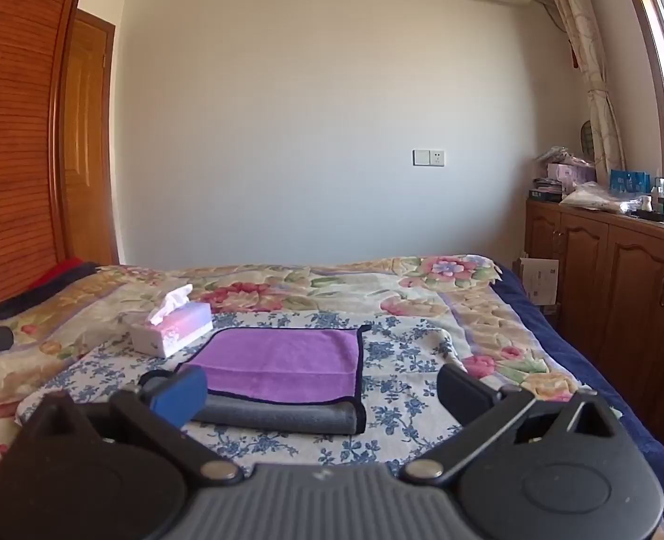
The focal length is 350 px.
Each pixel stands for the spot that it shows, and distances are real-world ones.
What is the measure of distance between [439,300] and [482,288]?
16.7 centimetres

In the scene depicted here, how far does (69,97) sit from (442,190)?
2194 millimetres

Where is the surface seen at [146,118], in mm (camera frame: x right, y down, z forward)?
(-1130, -949, 1786)

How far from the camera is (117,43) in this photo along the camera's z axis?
1.652 meters

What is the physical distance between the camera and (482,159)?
67.44 inches

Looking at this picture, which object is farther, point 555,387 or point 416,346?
point 416,346

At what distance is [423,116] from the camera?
5.548ft

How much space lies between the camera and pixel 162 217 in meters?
1.941

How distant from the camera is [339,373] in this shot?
0.483 meters

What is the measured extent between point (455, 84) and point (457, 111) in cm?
15.8

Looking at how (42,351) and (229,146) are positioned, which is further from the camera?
(229,146)

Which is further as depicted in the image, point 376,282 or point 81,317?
point 376,282

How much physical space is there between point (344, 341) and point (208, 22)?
2.058 m

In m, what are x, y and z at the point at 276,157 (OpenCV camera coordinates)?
(-0.298, -0.613, 1.807)

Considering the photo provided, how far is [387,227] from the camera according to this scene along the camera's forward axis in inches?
73.03

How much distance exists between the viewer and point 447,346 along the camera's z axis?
21.80 inches

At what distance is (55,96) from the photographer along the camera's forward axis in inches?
32.50

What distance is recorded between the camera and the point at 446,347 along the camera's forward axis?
550 mm

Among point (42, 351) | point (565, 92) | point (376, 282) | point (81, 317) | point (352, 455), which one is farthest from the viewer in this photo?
point (565, 92)

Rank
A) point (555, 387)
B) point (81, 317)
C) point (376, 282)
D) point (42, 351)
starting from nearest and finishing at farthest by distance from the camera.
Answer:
1. point (555, 387)
2. point (42, 351)
3. point (81, 317)
4. point (376, 282)

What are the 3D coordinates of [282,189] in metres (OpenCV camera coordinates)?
(-0.267, -0.441, 1.850)

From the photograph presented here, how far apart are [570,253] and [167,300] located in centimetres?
154.7

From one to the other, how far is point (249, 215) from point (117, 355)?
142.9 cm
